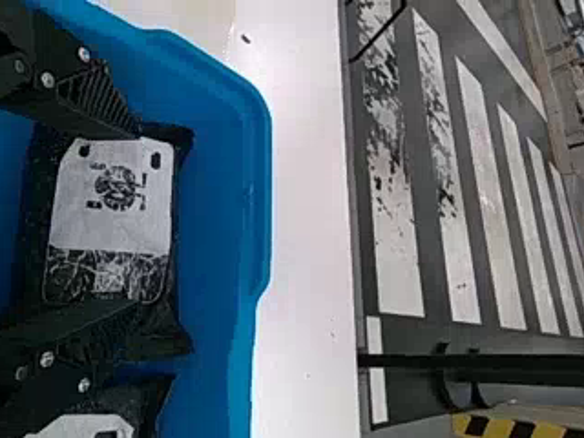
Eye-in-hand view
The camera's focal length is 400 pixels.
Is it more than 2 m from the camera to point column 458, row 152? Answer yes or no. yes
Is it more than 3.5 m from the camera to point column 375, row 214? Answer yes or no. no
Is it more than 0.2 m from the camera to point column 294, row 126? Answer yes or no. yes
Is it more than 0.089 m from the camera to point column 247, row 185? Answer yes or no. yes
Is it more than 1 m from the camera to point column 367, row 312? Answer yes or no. yes
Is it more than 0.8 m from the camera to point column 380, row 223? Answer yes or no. yes
